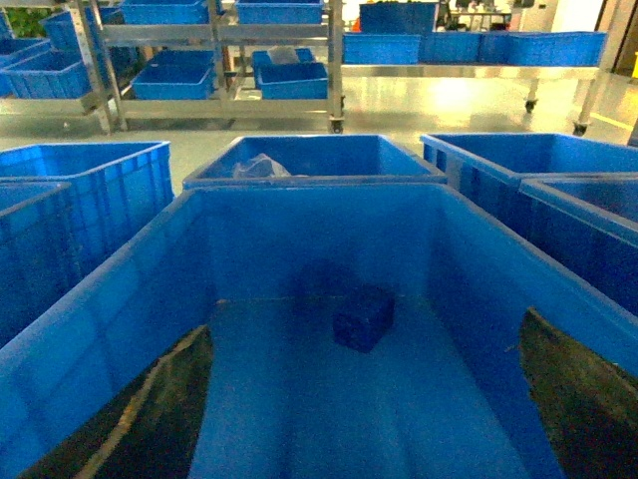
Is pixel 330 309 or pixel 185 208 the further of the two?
pixel 330 309

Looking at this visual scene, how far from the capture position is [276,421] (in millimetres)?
361

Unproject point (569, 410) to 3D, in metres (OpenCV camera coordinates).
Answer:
(0.049, 0.033, 0.081)

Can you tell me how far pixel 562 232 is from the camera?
0.429 meters

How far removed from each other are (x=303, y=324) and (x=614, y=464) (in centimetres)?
42.8

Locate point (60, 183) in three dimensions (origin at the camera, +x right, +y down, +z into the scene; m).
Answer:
(-0.348, -0.088, 0.522)

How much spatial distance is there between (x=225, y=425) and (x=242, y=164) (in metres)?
0.538

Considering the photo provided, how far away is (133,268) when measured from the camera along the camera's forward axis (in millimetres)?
300

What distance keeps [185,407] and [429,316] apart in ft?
1.440

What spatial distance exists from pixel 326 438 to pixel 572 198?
344 mm

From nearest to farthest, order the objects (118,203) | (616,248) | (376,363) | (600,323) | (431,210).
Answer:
(600,323)
(616,248)
(376,363)
(431,210)
(118,203)

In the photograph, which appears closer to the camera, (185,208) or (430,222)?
(185,208)

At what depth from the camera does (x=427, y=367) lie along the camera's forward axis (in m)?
0.414

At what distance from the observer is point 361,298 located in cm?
45.4

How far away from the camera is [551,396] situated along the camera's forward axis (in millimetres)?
87

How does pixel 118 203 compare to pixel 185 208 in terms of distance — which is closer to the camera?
pixel 185 208

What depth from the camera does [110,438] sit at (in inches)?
2.50

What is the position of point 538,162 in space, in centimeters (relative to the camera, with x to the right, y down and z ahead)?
(51.1, -21.4, 97.1)

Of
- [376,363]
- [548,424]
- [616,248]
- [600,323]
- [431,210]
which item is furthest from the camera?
[431,210]

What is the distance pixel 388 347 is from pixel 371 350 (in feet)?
0.065

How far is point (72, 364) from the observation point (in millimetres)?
220

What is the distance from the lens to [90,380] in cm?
23.6

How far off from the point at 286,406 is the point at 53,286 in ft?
1.073
